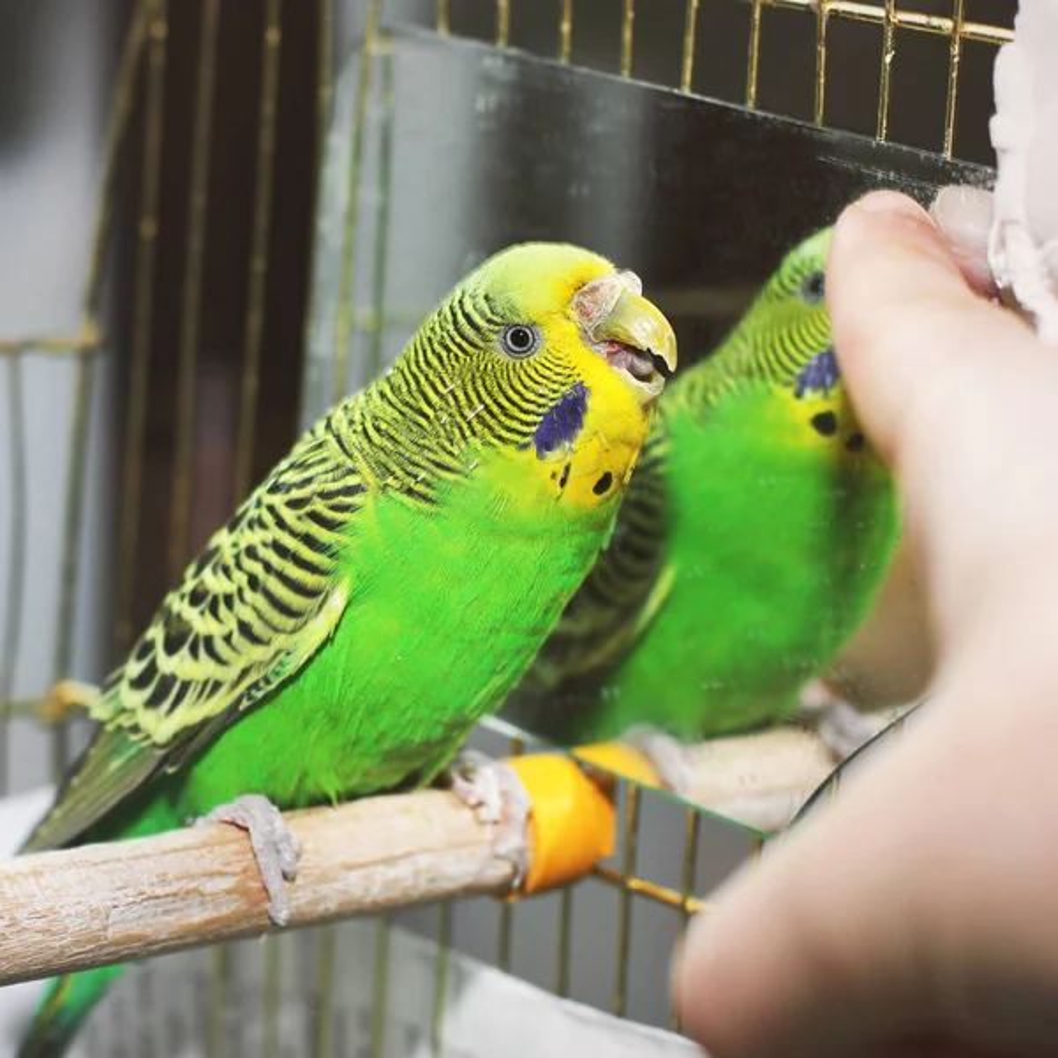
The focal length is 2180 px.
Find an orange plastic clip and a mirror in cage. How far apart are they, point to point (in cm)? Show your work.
Orange plastic clip: at (563, 820), depth: about 37.6 cm
Mirror in cage: at (713, 473), depth: about 34.8 cm
Difference in the image plane: about 6.4 cm
Depth difference = 37.6 - 34.8 = 2.8 cm
Distance = sqrt(difference in the image plane^2 + depth difference^2) = sqrt(6.4^2 + 2.8^2) = 7.0 cm
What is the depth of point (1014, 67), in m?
0.27
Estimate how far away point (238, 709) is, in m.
0.35
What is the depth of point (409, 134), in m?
0.36
